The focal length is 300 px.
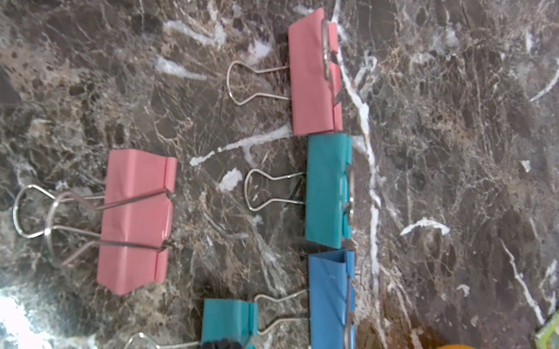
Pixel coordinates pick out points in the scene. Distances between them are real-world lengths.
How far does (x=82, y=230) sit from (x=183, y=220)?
0.138 feet

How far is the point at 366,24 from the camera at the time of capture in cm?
18.3

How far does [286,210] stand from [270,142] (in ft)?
0.111

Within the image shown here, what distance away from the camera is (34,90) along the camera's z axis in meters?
0.101

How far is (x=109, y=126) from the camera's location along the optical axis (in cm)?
11.5

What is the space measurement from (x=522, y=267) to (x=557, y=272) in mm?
45

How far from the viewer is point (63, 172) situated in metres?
0.106

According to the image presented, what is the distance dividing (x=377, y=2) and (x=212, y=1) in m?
0.099

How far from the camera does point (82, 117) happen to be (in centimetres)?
10.9

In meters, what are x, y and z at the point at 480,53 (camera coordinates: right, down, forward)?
(0.129, -0.074, 0.232)

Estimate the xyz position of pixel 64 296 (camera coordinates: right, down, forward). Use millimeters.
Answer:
(-86, 46, 105)

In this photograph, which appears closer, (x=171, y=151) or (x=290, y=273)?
(x=171, y=151)

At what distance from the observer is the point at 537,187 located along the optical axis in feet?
0.874

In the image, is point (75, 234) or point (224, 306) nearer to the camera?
point (75, 234)

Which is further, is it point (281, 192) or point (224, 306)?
point (281, 192)

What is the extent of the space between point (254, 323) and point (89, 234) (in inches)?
3.21

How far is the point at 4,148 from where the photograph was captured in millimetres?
96

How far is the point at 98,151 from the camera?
0.369ft

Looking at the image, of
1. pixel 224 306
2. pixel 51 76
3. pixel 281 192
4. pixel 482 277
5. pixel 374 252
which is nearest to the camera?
pixel 51 76

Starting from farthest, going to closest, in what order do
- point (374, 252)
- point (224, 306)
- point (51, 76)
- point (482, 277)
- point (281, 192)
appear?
point (482, 277)
point (374, 252)
point (281, 192)
point (224, 306)
point (51, 76)

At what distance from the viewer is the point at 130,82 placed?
0.119 m

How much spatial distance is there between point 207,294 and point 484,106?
21.7cm

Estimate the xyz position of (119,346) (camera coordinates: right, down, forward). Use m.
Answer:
(-0.068, 0.069, 0.116)
